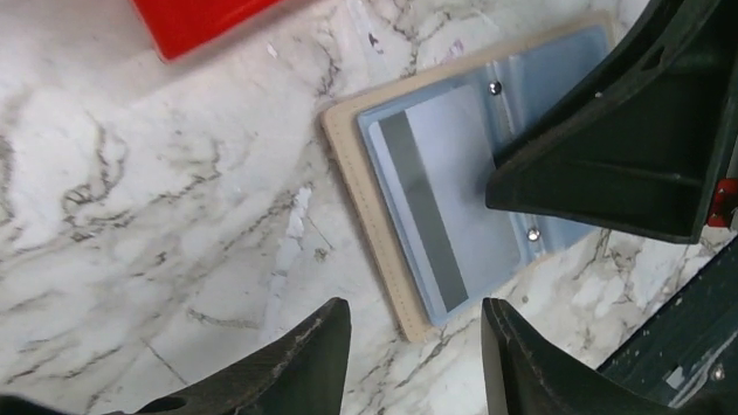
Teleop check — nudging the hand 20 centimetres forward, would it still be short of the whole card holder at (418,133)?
no
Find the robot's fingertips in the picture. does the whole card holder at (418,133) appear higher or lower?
higher
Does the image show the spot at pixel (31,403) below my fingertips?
yes
